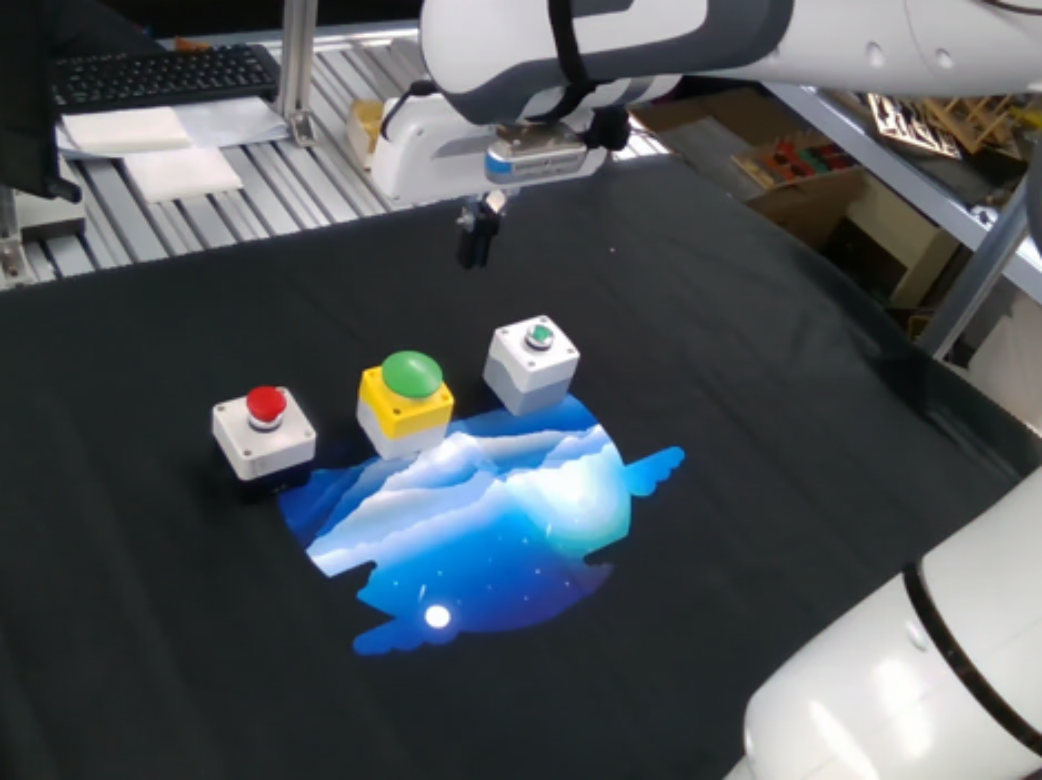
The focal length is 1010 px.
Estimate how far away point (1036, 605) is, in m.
0.434
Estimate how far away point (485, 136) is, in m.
0.757
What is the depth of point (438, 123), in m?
0.725
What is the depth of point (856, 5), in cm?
43.3
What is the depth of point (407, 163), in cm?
73.3
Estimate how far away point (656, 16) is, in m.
0.478
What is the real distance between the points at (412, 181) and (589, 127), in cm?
15.8
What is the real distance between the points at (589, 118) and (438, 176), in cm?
13.0
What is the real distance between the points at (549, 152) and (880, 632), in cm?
46.5
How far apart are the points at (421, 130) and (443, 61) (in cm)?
14.0
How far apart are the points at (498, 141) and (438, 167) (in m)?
0.053
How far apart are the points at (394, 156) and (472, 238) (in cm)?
13.0
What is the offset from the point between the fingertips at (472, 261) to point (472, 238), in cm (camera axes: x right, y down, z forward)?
0.2, -1.5, -3.1
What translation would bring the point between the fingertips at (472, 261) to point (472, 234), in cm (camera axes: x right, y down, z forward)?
0.3, -1.8, -3.3
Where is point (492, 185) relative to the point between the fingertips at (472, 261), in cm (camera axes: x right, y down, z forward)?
2.2, -5.0, -8.0
